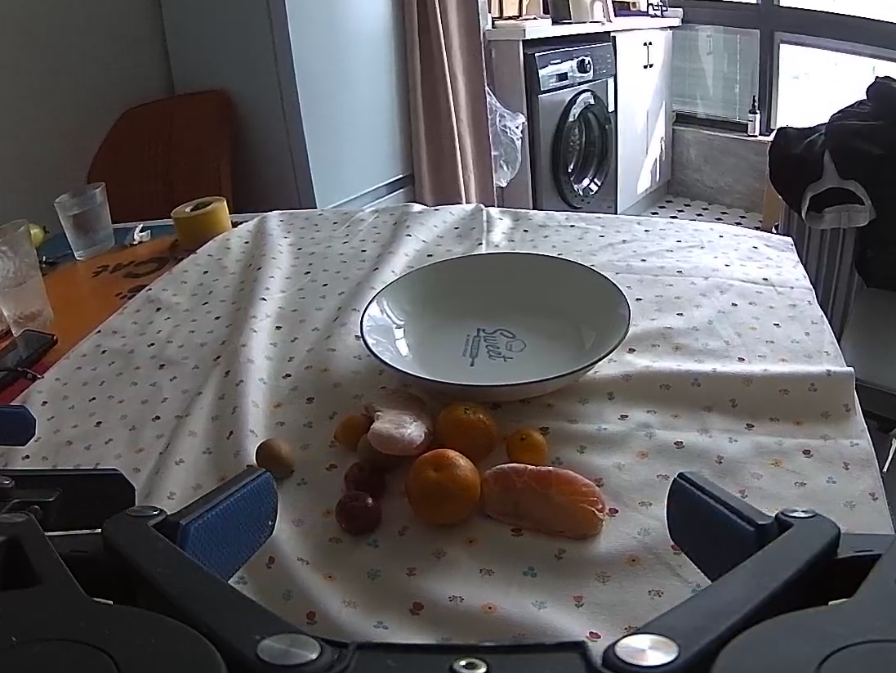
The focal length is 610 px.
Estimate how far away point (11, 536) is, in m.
0.068
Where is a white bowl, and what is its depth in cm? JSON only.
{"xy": [476, 325], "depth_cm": 51.4}
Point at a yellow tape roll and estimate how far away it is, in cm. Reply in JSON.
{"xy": [204, 217], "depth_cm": 75.3}
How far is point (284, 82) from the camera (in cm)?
117.5
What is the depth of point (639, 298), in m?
0.545
